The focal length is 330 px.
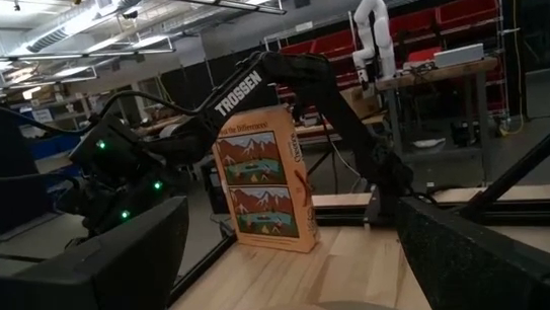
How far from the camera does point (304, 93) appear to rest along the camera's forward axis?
57.6 centimetres

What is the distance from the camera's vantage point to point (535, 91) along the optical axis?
4.507 metres

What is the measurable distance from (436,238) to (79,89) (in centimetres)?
618.9

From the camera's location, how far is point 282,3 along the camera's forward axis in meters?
5.173

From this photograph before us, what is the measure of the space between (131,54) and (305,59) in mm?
5579

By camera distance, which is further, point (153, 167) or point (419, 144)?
point (419, 144)

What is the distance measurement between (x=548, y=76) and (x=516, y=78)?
3.905 feet

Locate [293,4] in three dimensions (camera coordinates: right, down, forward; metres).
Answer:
(0.283, -2.351, 5.123)

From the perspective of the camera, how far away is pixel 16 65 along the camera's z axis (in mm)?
5105

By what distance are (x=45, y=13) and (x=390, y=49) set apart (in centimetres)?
510.5

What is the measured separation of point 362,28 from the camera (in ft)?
8.747

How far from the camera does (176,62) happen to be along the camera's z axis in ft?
18.066

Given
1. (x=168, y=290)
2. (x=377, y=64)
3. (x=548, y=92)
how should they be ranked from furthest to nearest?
(x=548, y=92) → (x=377, y=64) → (x=168, y=290)

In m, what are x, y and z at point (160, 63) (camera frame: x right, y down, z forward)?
(-1.920, -1.537, 5.459)

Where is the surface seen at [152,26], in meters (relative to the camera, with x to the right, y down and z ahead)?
(-1.986, -2.075, 5.262)

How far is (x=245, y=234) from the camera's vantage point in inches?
30.56

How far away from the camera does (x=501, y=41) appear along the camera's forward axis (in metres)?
3.877

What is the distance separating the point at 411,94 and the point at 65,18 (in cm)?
501.9

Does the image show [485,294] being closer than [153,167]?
Yes

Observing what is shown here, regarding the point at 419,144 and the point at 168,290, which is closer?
the point at 168,290

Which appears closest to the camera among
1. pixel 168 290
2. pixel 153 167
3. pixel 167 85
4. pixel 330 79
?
pixel 168 290

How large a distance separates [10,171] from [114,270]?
18.277 ft

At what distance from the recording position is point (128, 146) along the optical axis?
0.406 meters
